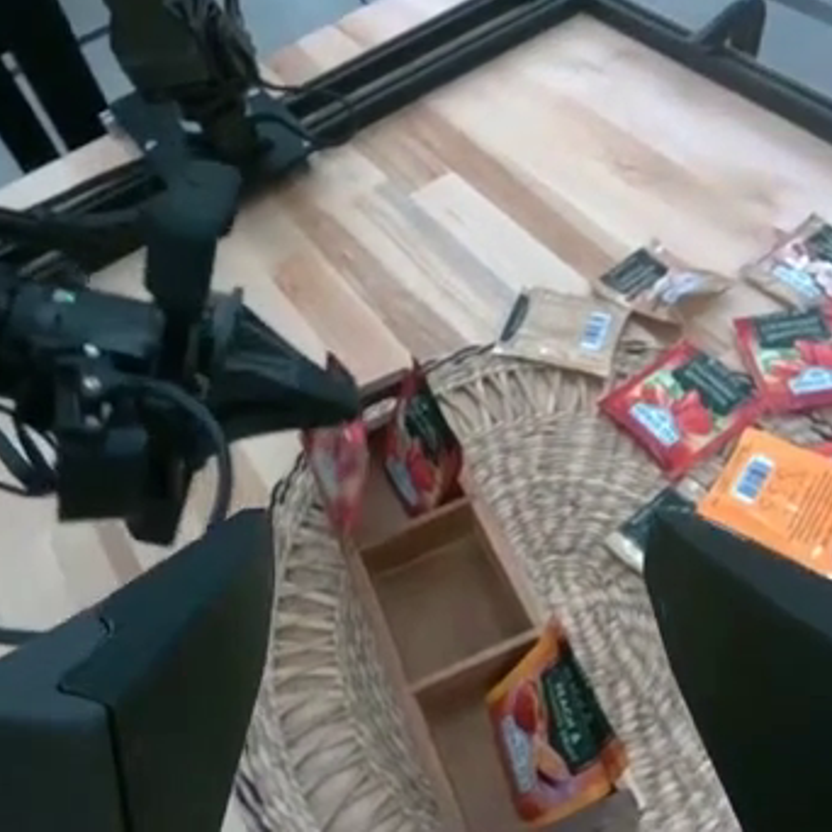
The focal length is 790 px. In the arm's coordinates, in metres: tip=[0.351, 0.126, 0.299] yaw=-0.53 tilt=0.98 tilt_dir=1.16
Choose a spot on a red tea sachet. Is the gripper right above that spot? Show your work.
Red tea sachet: at (422, 458)
Going straight down, the gripper lands at: (522, 827)
Gap right in the image ≈ -0.036 m
Gap up in the image ≈ 0.171 m
Image right, in the arm's axes = (cos(yaw), sin(yaw)) = (cos(-0.53), sin(-0.53)) = (0.863, -0.506)
Image up, in the arm's axes = (-sin(yaw), cos(yaw)) = (0.506, 0.863)
Move = gap right × image right + gap up × image up = -0.036 × (0.863, -0.506) + 0.171 × (0.506, 0.863) = (0.055, 0.166) m
New position = tip + move = (0.351, 0.126) + (0.055, 0.166) = (0.406, 0.292) m
Distance to move = √(0.055² + 0.166²) = 0.175 m
Lined up (within 0.02 m)? 0.175 ≥ 0.02, so no
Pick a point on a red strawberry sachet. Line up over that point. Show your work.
Red strawberry sachet: at (806, 358)
Going straight down, the gripper lands at: (522, 827)
Gap right in the image ≈ 0.194 m
Gap up in the image ≈ 0.248 m
Image right, in the arm's axes = (cos(yaw), sin(yaw)) = (cos(-0.53), sin(-0.53)) = (0.863, -0.506)
Image up, in the arm's axes = (-sin(yaw), cos(yaw)) = (0.506, 0.863)
Move = gap right × image right + gap up × image up = 0.194 × (0.863, -0.506) + 0.248 × (0.506, 0.863) = (0.293, 0.116) m
New position = tip + move = (0.351, 0.126) + (0.293, 0.116) = (0.644, 0.242) m
Distance to move = √(0.293² + 0.116²) = 0.315 m
Already lined up (within 0.02 m)? 0.315 ≥ 0.02, so no
